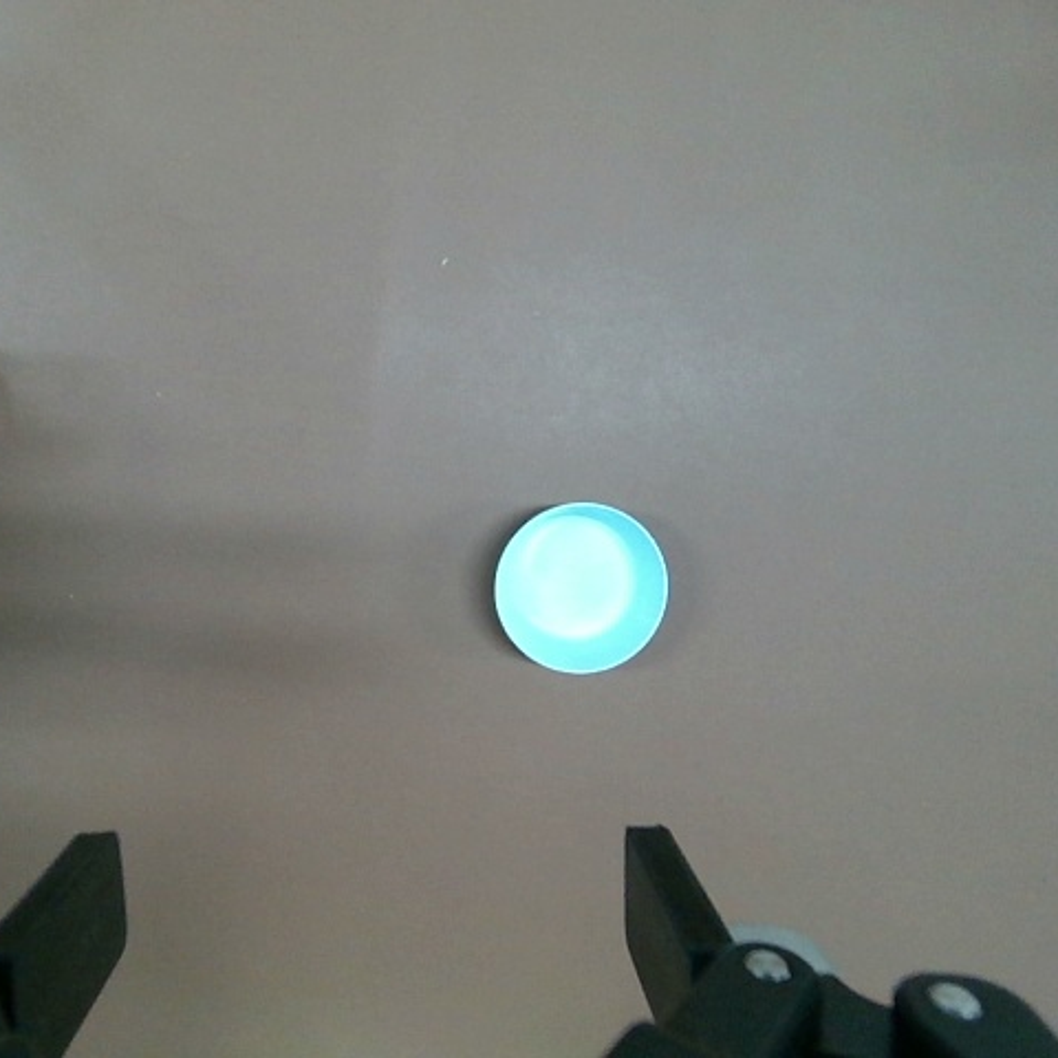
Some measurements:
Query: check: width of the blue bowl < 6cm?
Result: no
